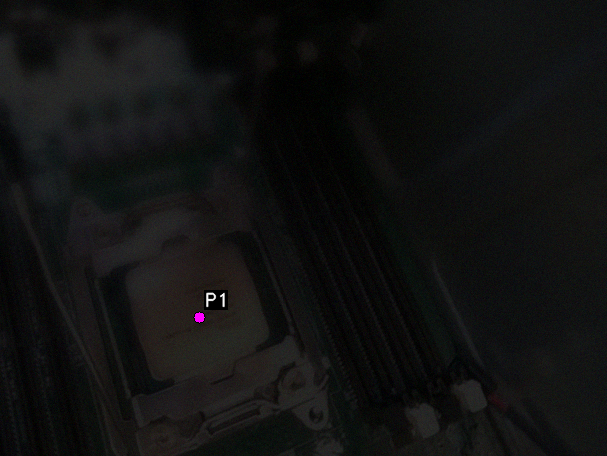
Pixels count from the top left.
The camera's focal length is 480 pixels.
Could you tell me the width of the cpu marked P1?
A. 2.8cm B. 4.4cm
B
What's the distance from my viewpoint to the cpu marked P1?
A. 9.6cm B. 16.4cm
B
